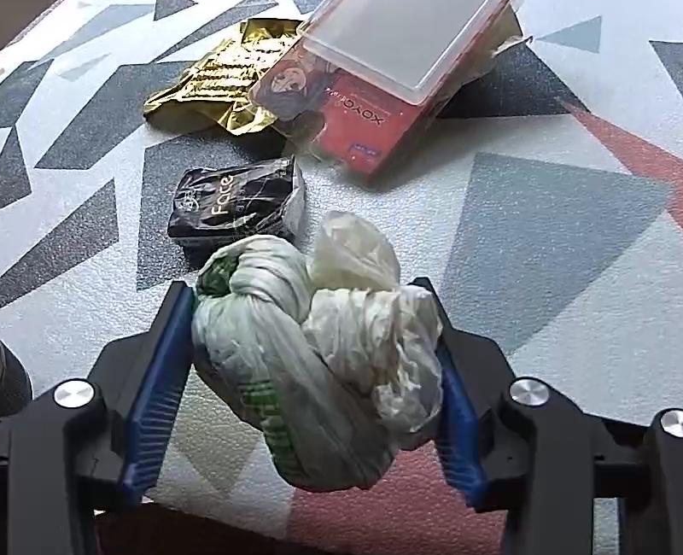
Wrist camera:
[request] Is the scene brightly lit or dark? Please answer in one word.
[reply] Bright
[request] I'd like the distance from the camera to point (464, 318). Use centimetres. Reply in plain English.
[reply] Close to 21.2 centimeters.
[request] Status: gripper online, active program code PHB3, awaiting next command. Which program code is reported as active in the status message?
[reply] PHB3
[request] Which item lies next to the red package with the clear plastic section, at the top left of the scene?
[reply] A crinkled gold wrapper
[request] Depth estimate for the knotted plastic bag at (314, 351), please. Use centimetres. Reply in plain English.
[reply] It's 9.6 centimeters away.
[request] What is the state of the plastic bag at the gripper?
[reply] The plastic bag is twisted and knotted into a compact bundle.
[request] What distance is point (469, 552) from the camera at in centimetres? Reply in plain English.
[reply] Roughly 16.2 centimeters from the viewpoint.
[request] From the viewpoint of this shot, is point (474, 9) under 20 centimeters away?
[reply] No
